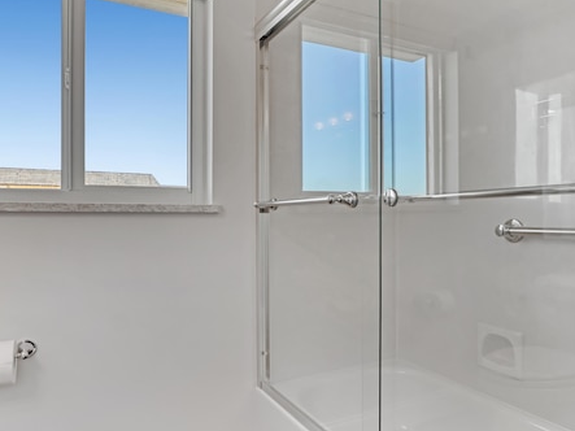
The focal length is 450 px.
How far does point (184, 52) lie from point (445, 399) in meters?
1.78

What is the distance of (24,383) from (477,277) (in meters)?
1.66

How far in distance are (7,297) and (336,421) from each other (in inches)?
47.8

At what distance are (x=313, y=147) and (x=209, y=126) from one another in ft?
1.57

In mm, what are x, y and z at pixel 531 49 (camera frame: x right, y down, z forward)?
(835, -566, 1503)

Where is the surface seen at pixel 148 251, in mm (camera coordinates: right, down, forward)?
(-540, 139, 1810)

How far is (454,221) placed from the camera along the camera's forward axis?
5.59 feet

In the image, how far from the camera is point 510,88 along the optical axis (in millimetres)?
1553

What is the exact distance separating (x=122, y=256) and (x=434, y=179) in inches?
47.8

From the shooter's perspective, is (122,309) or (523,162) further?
(122,309)

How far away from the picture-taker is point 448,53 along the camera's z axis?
1.71 meters

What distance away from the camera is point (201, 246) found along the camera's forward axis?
1.91 metres

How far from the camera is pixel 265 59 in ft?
6.51

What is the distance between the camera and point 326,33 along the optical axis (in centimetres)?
169

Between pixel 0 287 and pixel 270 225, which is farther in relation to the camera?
pixel 270 225

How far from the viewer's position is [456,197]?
65.0 inches

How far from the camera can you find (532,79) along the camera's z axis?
1.49 m

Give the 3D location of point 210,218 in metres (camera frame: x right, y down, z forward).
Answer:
(-0.32, 0.01, 1.93)

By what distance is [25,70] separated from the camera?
5.62 ft

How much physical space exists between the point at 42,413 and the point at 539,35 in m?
2.16

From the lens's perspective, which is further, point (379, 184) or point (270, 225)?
point (270, 225)
